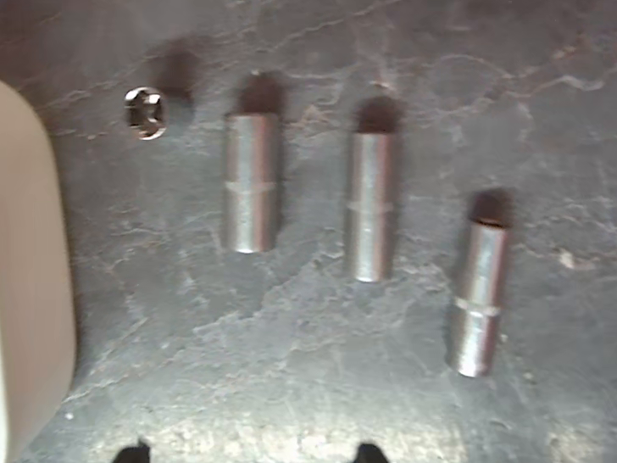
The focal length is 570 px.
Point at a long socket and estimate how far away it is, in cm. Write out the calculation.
Location: (247, 130)
Edges: (251, 114), (251, 252)
Apparent size = 252 - 114 = 138 px
Real size ≈ 4.5 cm
Depth = focal length × real size / apparent size = 570 × 4.5 / 138 = 18.6 cm
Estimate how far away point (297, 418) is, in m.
0.22
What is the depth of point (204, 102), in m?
0.22
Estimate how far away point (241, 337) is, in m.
0.22
